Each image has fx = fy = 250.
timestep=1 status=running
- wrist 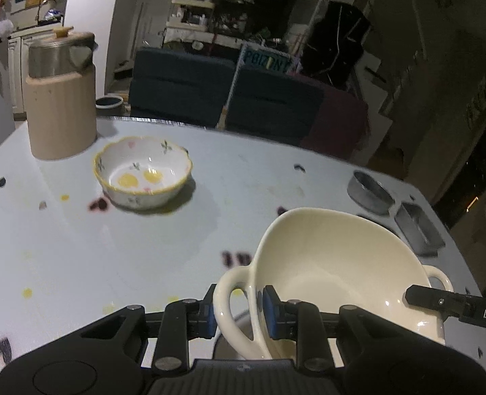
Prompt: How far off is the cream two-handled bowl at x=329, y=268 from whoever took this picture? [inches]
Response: 8.2

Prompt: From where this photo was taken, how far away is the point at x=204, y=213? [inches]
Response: 14.6

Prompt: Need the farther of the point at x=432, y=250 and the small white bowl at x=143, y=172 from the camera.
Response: point at x=432, y=250

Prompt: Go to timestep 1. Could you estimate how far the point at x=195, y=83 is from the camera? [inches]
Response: 33.2

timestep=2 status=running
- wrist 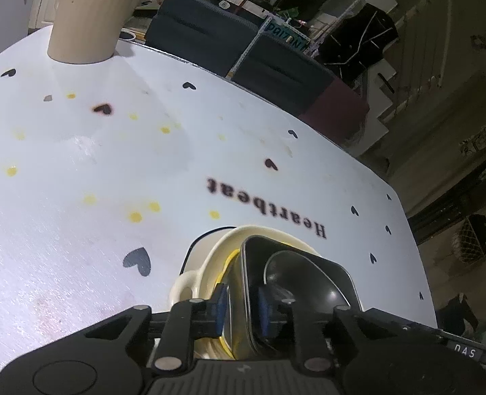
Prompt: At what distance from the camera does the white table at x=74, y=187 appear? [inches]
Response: 9.1

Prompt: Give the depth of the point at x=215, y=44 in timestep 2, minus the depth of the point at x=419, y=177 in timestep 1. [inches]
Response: -65.2

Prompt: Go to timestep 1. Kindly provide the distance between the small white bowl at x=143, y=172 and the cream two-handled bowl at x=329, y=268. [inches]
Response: 12.4

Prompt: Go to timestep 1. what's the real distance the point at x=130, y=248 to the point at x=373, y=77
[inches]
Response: 91.0

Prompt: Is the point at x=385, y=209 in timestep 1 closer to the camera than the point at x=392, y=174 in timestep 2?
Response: yes

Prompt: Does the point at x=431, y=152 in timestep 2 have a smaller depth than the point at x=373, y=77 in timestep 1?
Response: no

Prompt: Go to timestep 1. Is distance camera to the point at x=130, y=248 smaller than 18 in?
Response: yes

